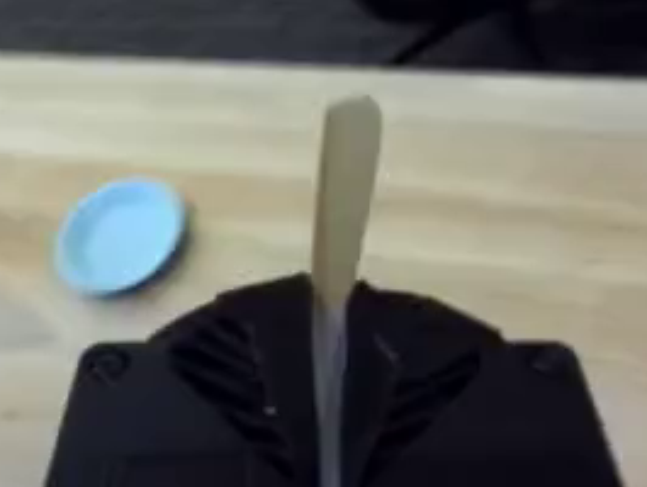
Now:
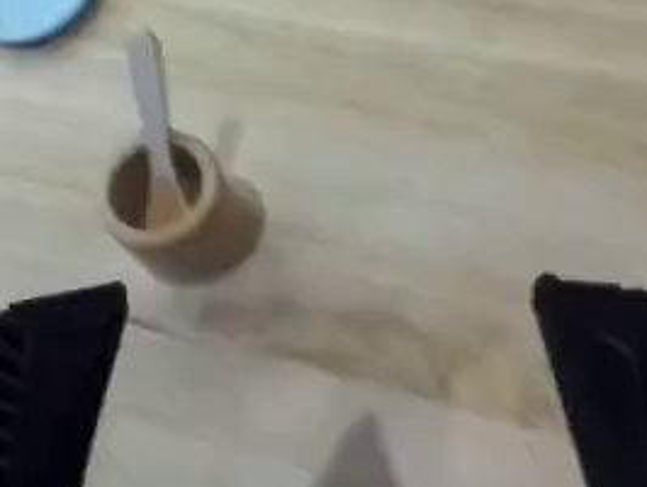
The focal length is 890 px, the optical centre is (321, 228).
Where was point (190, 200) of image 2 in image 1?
hidden
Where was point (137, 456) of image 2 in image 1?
out of view
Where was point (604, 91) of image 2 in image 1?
out of view
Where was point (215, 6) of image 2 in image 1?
[305, 243]
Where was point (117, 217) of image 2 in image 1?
hidden
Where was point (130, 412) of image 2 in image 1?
out of view
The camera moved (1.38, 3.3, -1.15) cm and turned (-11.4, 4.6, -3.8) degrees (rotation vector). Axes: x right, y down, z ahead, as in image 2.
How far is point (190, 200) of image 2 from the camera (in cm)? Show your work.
In image 1: hidden, so can't triangulate
Depth by eye ~ 43.2 cm
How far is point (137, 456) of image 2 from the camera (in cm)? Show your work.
In image 1: out of view, so can't triangulate
Depth by eye ~ 40.8 cm
